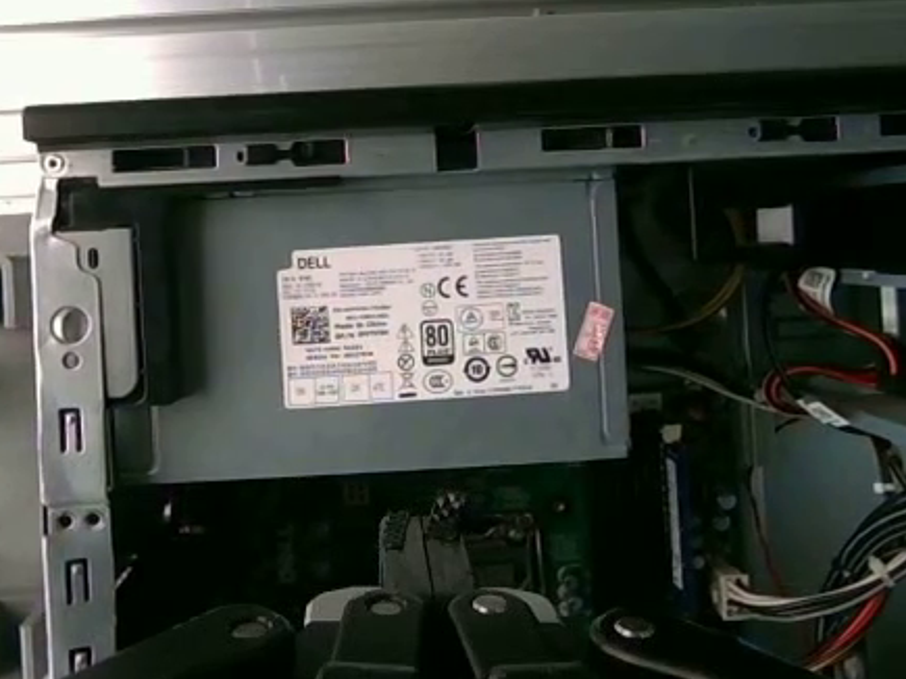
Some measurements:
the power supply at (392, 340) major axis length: 0.12 m
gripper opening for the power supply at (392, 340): 0.08 m
